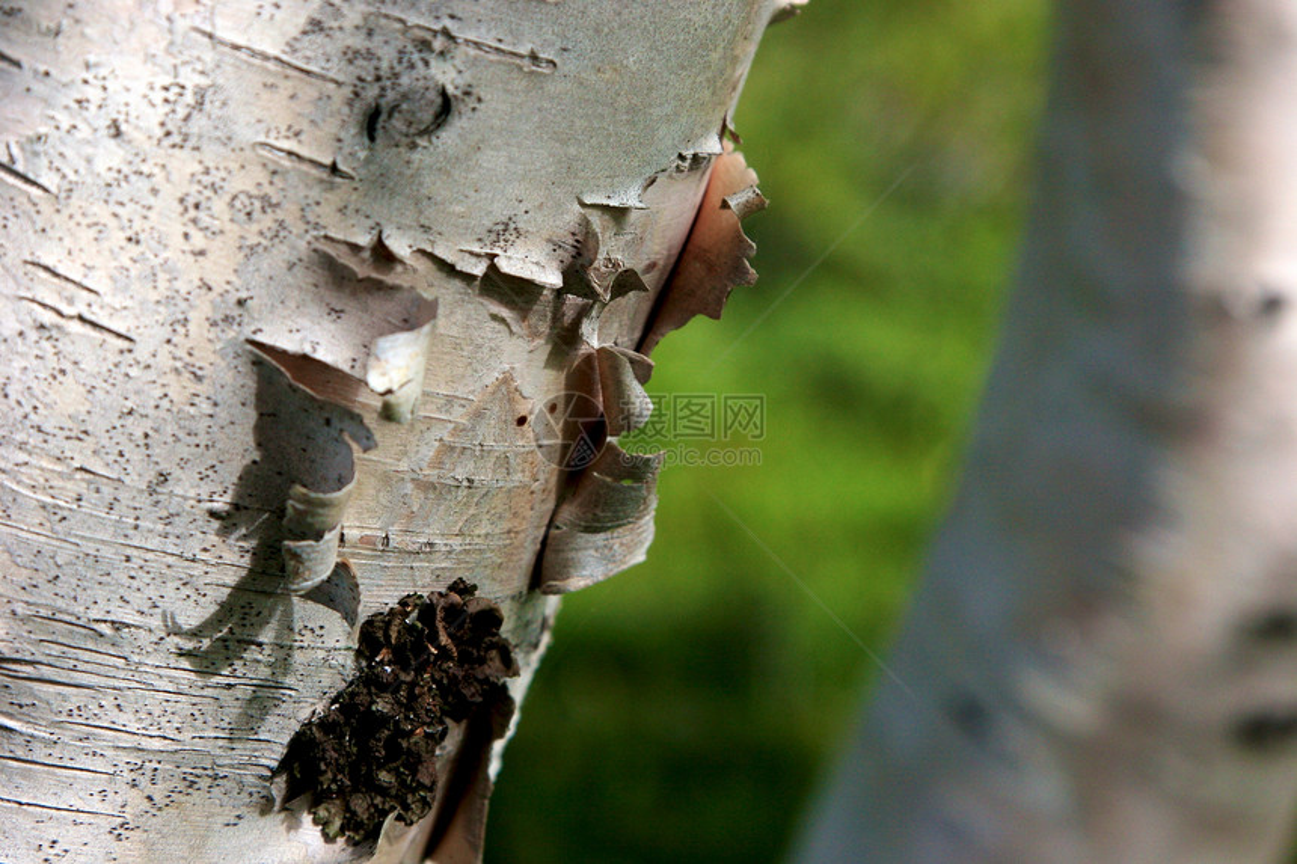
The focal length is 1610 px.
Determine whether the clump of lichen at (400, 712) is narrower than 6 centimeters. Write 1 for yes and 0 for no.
1
